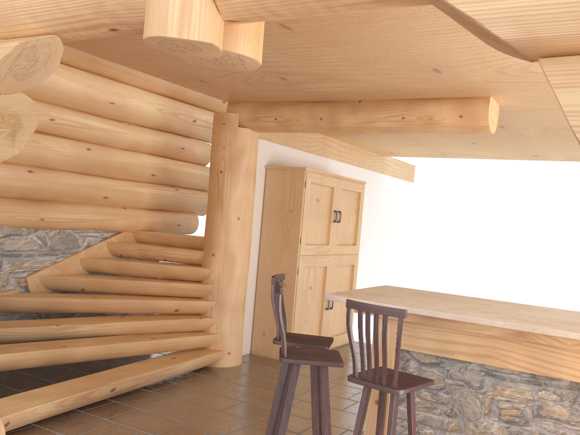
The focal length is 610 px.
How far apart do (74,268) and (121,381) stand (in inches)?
77.0

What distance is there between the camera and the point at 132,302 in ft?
21.4

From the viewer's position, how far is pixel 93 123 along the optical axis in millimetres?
6837

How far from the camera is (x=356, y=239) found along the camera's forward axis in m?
8.85

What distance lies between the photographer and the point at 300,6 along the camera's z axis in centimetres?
285

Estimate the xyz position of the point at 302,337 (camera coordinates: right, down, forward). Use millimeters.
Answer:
(96, 934, 4680)

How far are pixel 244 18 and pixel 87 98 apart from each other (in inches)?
162

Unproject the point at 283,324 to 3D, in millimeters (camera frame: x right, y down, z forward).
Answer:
(-43, 756, 4253)

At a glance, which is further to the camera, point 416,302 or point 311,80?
point 311,80

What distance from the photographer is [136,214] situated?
750cm

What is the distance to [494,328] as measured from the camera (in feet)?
12.3

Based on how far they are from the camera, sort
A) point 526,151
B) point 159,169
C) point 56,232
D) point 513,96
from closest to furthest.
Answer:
point 513,96, point 56,232, point 159,169, point 526,151

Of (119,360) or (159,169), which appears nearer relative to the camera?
(119,360)

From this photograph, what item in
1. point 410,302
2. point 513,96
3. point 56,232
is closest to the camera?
point 410,302

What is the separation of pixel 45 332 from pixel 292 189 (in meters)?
3.26

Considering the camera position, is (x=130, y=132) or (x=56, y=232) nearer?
(x=56, y=232)

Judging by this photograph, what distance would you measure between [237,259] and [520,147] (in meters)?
4.38

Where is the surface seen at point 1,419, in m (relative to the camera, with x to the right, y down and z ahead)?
(-2.02, 1.42, 4.26)

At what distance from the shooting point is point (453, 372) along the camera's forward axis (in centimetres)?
396

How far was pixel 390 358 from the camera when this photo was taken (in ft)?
13.6

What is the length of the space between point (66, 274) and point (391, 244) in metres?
6.67

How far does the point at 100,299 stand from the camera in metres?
6.36

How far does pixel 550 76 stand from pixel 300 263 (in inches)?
216
